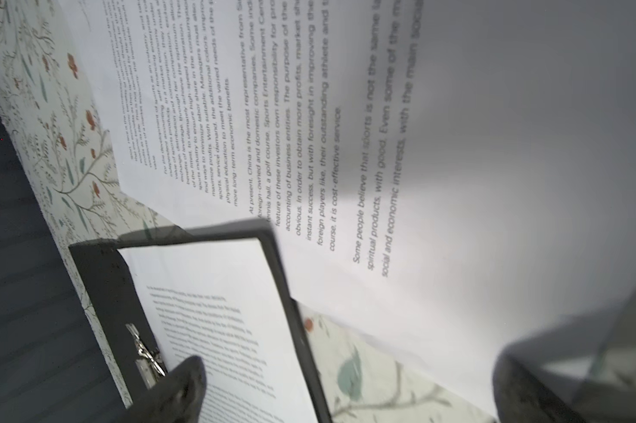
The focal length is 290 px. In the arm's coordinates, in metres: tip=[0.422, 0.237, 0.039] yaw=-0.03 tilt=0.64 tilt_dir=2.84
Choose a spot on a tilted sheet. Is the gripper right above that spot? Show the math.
Tilted sheet: at (467, 136)
Spot straight below the gripper: (389, 323)
Gap right in the picture ≈ 0.022 m
Gap up in the picture ≈ 0.071 m
Picture right, in the arm's axes = (cos(yaw), sin(yaw)) = (cos(-0.03), sin(-0.03)) = (1.000, -0.030)
Picture up, in the arm's axes = (-sin(yaw), cos(yaw)) = (0.030, 1.000)
Move = gap right * picture right + gap up * picture up = 0.022 * (1.000, -0.030) + 0.071 * (0.030, 1.000) = (0.024, 0.070) m
Target = tip + move = (0.422, 0.237) + (0.024, 0.070) = (0.446, 0.307) m
Length of the move = sqrt(0.024^2 + 0.070^2) = 0.074 m
Lined up (within 0.02 m)? 0.074 >= 0.02, so no
